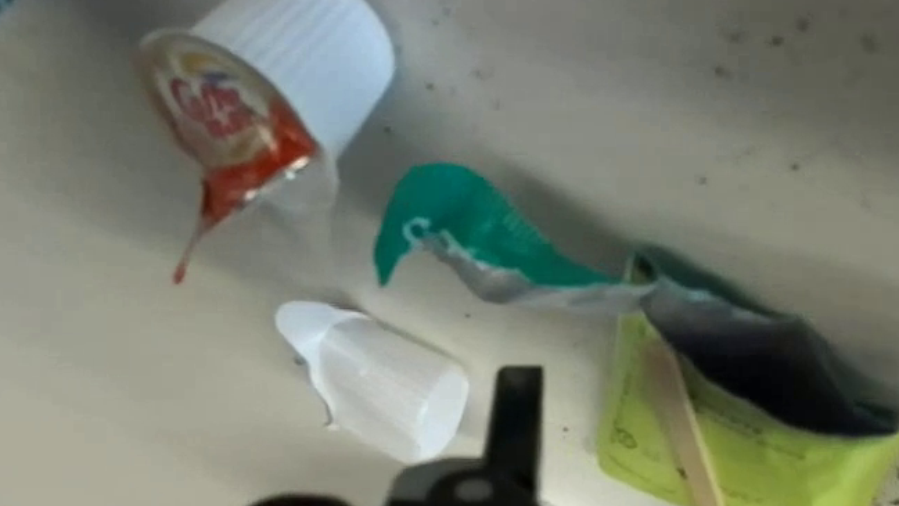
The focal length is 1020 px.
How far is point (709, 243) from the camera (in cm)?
17.4
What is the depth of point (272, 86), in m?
0.145
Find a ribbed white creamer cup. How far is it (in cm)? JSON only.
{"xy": [309, 43], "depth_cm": 15.2}
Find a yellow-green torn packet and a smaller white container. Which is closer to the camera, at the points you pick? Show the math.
Yellow-green torn packet: pixel (772, 474), depth ≈ 19.2 cm
Smaller white container: pixel (389, 384), depth ≈ 22.1 cm
Compare the depths: 19.2 < 22.1
Answer: yellow-green torn packet
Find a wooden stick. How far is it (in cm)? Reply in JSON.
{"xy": [697, 447], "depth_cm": 19.4}
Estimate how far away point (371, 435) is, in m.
0.232
